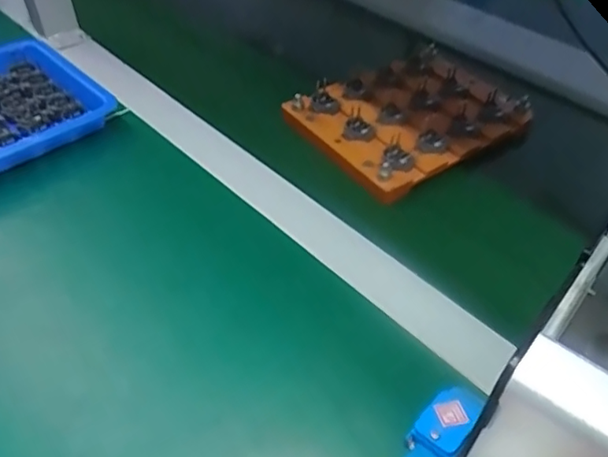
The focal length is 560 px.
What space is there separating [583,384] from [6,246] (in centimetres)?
37.4

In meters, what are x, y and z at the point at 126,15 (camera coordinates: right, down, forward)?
(-0.322, -0.386, 1.023)

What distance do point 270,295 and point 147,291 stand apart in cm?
8.4

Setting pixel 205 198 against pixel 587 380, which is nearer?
pixel 587 380

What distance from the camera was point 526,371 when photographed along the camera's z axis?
0.172m

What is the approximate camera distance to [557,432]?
207 mm

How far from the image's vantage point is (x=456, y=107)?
1.685 ft

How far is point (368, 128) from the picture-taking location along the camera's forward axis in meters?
0.500

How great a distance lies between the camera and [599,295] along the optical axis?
23.2 cm

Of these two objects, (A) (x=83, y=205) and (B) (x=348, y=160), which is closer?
(A) (x=83, y=205)

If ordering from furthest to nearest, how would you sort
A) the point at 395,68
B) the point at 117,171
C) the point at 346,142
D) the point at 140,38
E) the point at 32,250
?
1. the point at 140,38
2. the point at 395,68
3. the point at 346,142
4. the point at 117,171
5. the point at 32,250

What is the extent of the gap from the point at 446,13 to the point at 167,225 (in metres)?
0.992

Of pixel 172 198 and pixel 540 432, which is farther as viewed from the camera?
pixel 172 198

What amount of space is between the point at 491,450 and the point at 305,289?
0.684ft

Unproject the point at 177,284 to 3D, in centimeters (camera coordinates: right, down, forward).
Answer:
(-8.6, 3.8, 38.6)

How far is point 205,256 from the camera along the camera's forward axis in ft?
1.298

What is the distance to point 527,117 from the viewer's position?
525 millimetres

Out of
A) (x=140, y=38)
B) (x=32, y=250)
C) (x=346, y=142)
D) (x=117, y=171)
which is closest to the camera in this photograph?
(x=32, y=250)

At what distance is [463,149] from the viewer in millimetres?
480

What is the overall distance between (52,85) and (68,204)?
0.170 meters

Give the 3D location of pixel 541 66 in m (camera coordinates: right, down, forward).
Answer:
(0.528, -0.360, 1.256)

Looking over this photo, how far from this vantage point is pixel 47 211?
425 millimetres

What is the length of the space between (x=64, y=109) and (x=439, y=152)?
333 millimetres
